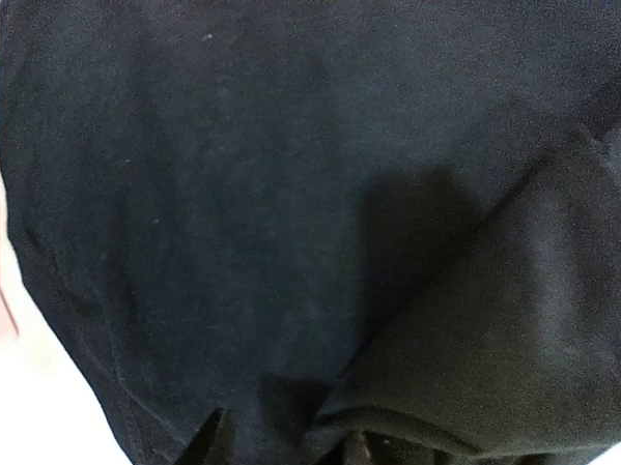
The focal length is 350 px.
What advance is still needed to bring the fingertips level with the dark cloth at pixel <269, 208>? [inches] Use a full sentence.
The dark cloth at pixel <269, 208> lies ahead of the gripper tips, along the gripper axis, by 2.0 in.

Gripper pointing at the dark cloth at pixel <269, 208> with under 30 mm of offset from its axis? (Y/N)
N.

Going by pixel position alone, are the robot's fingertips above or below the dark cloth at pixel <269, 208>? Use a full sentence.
The robot's fingertips appear below the dark cloth at pixel <269, 208> in the picture.

